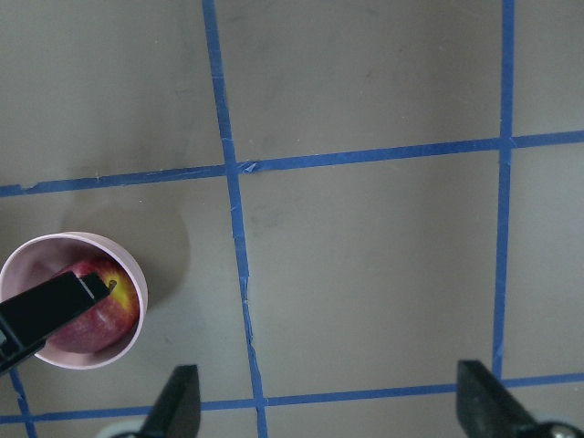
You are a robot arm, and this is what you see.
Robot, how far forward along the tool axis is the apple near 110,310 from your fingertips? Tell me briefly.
The apple near 110,310: 6.6 in.
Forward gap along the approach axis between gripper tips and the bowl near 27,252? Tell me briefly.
7.3 in or so.
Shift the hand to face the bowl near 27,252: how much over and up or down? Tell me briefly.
Slide 9.1 in to the left and 0.5 in up.
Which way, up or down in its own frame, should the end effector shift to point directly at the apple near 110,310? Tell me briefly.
Go down.
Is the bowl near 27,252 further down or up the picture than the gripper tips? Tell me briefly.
The bowl near 27,252 is further up in the picture.
